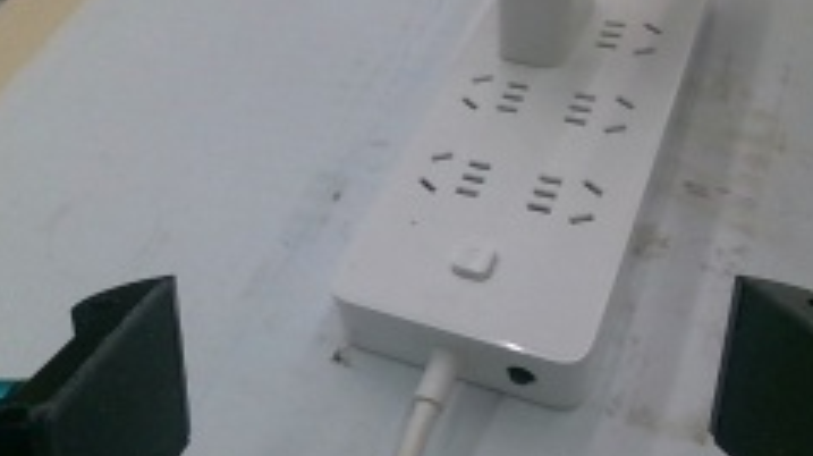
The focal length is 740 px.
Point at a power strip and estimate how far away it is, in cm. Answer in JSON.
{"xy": [491, 243], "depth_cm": 23.8}
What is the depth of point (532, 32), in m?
0.271
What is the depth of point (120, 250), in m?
0.305
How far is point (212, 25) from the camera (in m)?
0.381
